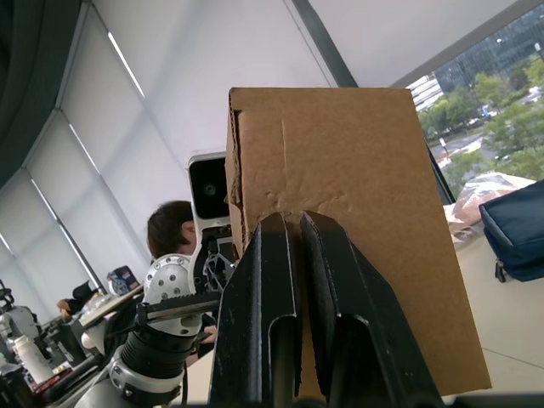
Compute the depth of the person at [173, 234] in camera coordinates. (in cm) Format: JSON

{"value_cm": 107.6}

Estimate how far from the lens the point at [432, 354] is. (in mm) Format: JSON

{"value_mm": 95}

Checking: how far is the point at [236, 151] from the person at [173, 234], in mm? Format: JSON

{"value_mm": 1023}

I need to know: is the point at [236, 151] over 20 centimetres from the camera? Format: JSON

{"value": false}

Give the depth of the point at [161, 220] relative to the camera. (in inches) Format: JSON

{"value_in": 43.4}

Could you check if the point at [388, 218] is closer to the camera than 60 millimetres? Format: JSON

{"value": false}

